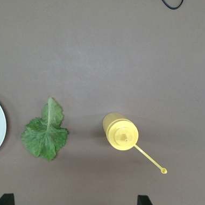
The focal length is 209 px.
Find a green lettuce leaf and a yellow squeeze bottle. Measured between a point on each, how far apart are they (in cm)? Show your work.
Green lettuce leaf: pixel (46, 132), depth ~ 55.9 cm
Yellow squeeze bottle: pixel (120, 131), depth ~ 40.9 cm
Difference in the image plane ~ 17.7 cm
Depth difference = 55.9 - 40.9 = 15.0 cm
Total distance = sqrt(difference in the image plane**2 + depth difference**2) = sqrt(17.7**2 + 15.0**2) = 23.2 cm
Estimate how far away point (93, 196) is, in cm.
60.8
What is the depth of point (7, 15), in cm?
53.5
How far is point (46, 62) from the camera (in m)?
0.553
